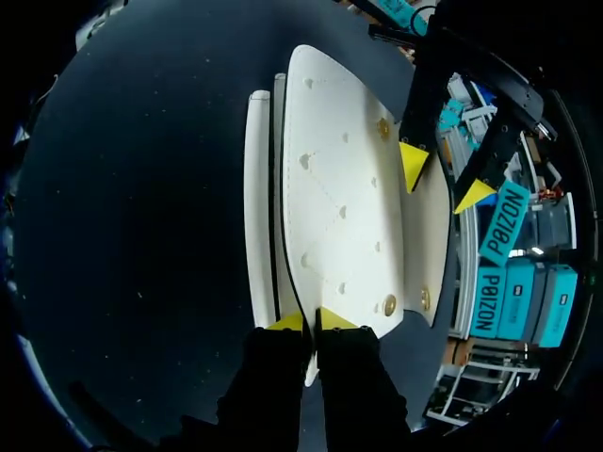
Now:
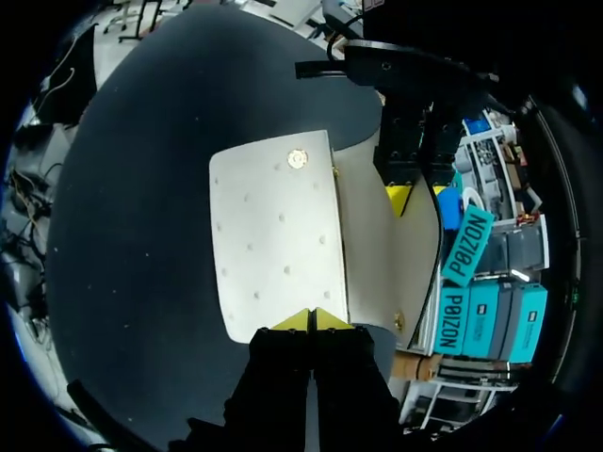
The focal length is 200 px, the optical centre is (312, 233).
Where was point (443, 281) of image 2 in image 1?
[480, 259]
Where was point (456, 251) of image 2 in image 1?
[494, 229]
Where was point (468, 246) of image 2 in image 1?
[506, 223]
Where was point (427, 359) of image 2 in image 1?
[463, 342]
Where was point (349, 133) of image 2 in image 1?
[398, 94]
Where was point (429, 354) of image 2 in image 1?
[465, 337]
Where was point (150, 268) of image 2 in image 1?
[150, 316]
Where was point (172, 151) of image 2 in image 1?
[169, 107]
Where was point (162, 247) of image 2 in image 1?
[164, 276]
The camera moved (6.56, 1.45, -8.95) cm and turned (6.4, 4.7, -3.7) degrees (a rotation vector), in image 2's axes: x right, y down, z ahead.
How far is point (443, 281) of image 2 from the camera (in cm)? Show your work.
In image 1: (480, 259)
Lens distortion: too large to triangulate
Depth ≈ 78.7 cm
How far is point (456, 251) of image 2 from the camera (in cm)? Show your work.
In image 1: (494, 229)
Lens distortion: too large to triangulate
Depth ≈ 71.2 cm
